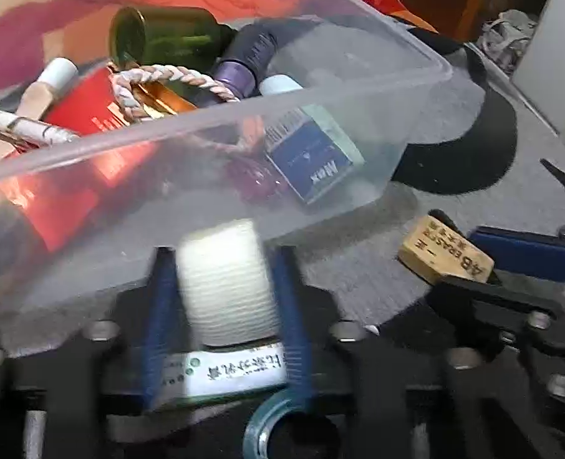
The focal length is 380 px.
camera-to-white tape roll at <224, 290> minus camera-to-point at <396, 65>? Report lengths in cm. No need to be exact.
-3cm.
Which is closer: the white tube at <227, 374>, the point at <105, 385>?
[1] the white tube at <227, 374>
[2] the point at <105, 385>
[2] the point at <105, 385>
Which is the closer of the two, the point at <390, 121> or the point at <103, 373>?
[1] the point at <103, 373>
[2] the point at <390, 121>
[1] the point at <103, 373>
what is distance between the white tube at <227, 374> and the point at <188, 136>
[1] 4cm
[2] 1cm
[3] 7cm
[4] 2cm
[3] 7cm
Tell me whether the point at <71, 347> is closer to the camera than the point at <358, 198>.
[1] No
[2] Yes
[2] Yes
